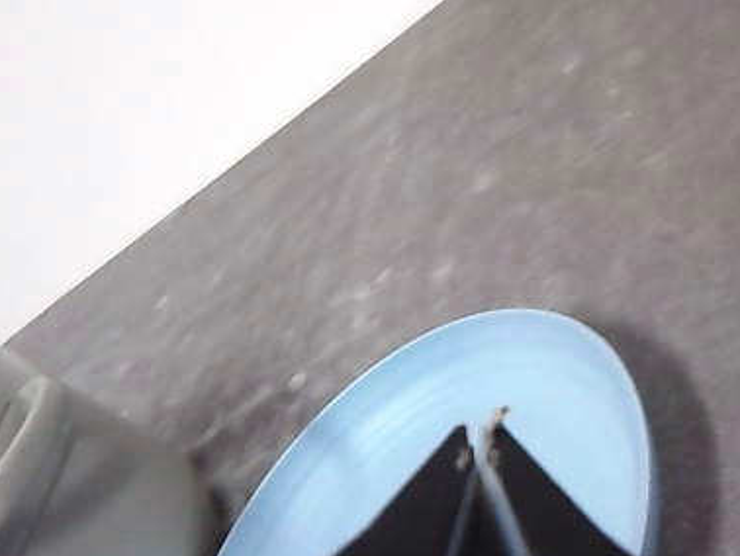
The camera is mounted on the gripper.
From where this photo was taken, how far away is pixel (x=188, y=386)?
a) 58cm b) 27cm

a

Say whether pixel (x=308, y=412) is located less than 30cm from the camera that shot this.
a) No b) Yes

a

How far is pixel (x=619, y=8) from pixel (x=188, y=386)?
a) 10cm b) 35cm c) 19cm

b

